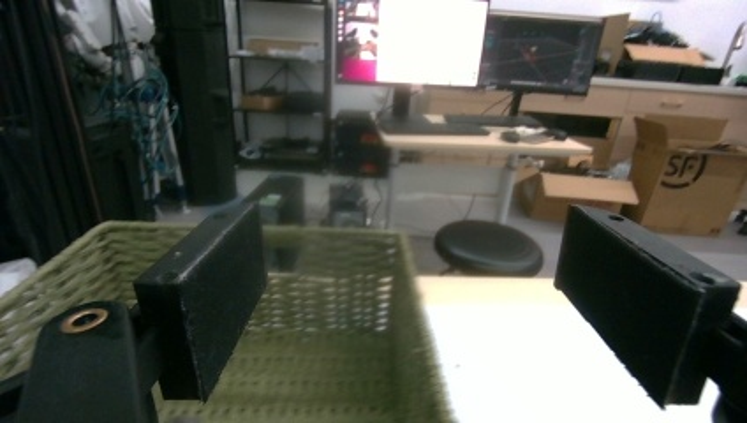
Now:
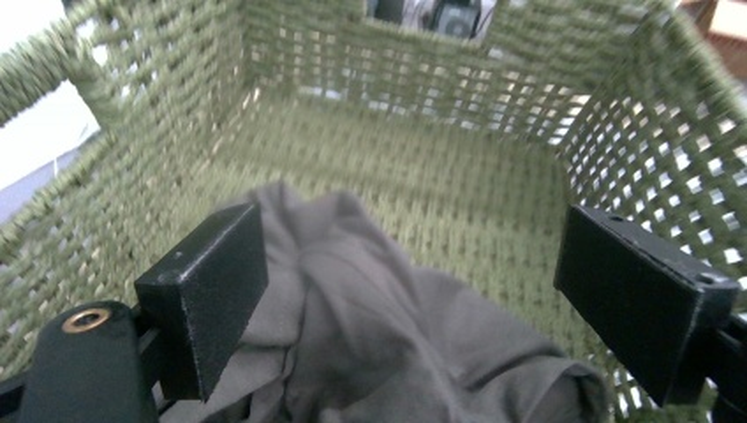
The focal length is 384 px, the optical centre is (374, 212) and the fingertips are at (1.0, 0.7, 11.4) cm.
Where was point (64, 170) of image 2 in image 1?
out of view
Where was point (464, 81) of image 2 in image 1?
[297, 300]
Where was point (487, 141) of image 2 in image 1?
[327, 340]
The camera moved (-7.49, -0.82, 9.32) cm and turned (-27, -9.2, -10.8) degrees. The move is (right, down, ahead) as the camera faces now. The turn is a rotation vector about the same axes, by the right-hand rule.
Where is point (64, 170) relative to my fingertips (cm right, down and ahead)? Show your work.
Same point in image 1: out of view, so can't triangulate
Depth by eye ≈ 15.5 cm
Right of the camera ≈ -12.7 cm
Down from the camera ≈ -1.7 cm
From the fingertips = (right, down, depth) - fingertips = (-12.7, -1.7, 15.5) - (1.0, 0.7, 11.4) = (-13.7, -2.4, 4.1) cm
Between the fingers? no
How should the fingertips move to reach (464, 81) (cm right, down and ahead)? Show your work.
Same point in image 1: (297, 300)
Lens distortion: small
Corrected for the turn = (297, 300) rotated by (27, 9.2, 10.8) degrees = (362, 106)
Parallax in x = 362 - 464 = -102 px
Pixels from centre = 362 - 374 = -12 px
Depth = (focal length * move right - pixels from centre * move ahead) / parallax = (384 * (-7.49) - (-12) * 9.32) / (-102) = (-2876.16 - (-111.84)) / (-102) = -2764.32 / (-102) = 27.1 cm
Right of the camera = (x - centre x) * depth / focal length = (464 - 374) * 27.1 / 384 = 6.4 cm
Down from the camera = (y - centre y) * depth / focal length = (81 - 212) * 27.1 / 384 = -9.2 cm
From the fingertips = (right, down, depth) - fingertips = (6.4, -9.2, 27.1) - (1.0, 0.7, 11.4) = (5.4, -9.9, 15.7) cm
Between the fingers? no
